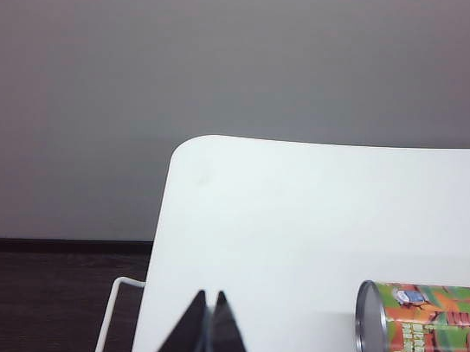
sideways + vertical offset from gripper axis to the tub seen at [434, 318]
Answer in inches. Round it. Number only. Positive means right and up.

(5, -5)

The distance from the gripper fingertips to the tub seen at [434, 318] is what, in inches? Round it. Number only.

8

